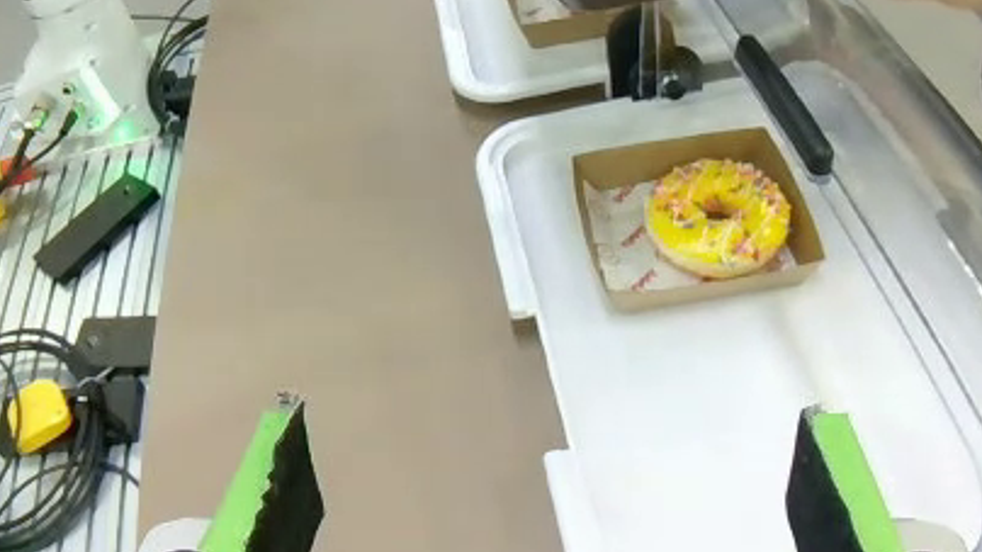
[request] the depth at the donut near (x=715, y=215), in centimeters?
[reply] roughly 56.7 centimeters
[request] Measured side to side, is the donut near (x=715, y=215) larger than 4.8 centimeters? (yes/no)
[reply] yes
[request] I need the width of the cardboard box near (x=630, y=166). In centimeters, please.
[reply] roughly 14.9 centimeters
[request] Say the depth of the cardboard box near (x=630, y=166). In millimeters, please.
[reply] roughly 622 millimeters
